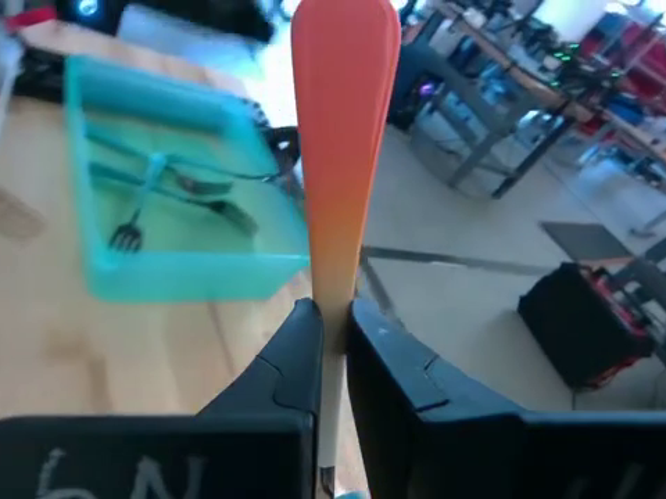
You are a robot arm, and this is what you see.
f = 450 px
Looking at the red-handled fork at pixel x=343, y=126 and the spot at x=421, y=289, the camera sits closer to the red-handled fork at pixel x=343, y=126.
